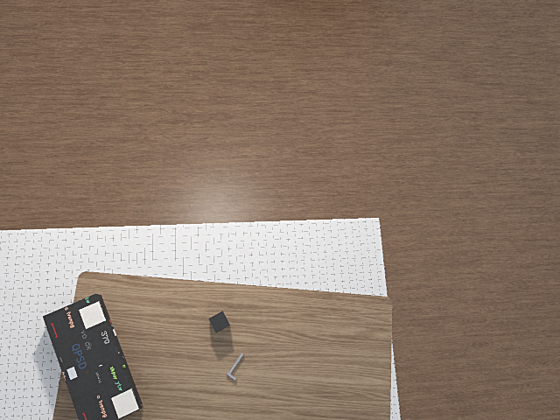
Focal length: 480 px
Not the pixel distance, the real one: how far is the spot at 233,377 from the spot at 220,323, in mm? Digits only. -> 117
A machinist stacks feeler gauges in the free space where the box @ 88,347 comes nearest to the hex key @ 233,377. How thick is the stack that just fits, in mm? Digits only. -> 177
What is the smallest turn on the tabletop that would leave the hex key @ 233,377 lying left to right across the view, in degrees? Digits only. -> 55
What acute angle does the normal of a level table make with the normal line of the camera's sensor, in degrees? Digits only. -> 15
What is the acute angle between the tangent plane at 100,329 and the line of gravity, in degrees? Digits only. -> 90
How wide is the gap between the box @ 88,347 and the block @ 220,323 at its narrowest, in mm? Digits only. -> 188
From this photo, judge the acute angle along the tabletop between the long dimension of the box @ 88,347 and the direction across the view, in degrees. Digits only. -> 65
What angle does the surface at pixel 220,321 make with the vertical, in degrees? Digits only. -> 90
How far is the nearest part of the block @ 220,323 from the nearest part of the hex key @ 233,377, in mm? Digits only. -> 61
